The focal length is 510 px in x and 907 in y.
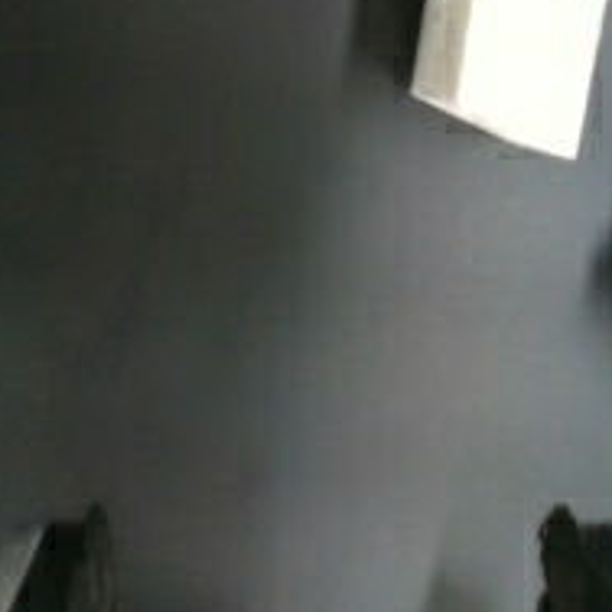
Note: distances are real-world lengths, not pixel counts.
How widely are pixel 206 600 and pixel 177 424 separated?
3.3cm

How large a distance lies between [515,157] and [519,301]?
0.025 m

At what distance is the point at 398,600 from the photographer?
0.167m

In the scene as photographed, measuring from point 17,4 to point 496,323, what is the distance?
0.142 m

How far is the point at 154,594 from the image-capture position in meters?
0.155

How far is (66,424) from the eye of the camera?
0.474 ft

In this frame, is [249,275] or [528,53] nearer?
[528,53]

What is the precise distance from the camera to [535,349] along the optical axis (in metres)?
0.161

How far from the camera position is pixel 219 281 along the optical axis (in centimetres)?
14.5

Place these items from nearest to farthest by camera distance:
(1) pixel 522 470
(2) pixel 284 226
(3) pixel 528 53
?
(3) pixel 528 53, (2) pixel 284 226, (1) pixel 522 470

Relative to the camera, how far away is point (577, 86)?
11.8 centimetres

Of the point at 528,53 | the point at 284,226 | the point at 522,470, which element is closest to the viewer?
the point at 528,53

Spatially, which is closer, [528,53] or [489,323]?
[528,53]

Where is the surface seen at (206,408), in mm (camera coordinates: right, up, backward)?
(-29, -17, -149)

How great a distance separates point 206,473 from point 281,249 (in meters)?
0.044

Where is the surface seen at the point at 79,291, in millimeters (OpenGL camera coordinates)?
(-62, 2, -140)

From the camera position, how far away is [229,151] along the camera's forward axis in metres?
0.140

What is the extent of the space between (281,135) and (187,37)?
0.095 ft

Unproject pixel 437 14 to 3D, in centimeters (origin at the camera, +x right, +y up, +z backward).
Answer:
(3.4, 4.2, -13.1)

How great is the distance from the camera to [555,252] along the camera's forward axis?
15.7cm

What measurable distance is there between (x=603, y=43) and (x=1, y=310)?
174 millimetres

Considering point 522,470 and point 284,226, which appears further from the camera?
point 522,470

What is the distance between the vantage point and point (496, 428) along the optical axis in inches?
6.41
